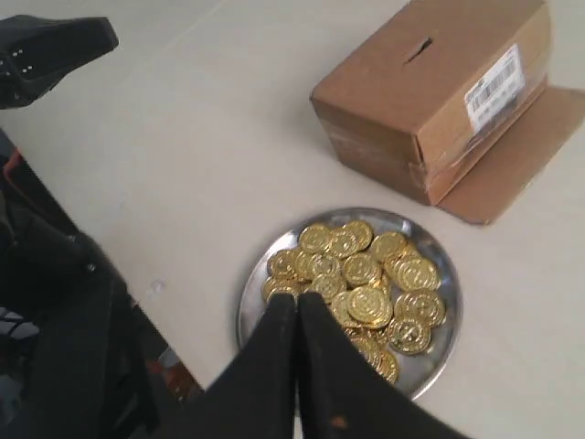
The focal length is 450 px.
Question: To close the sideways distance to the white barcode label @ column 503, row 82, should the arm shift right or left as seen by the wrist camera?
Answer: Right

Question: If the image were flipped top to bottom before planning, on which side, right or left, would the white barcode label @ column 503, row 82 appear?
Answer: Right

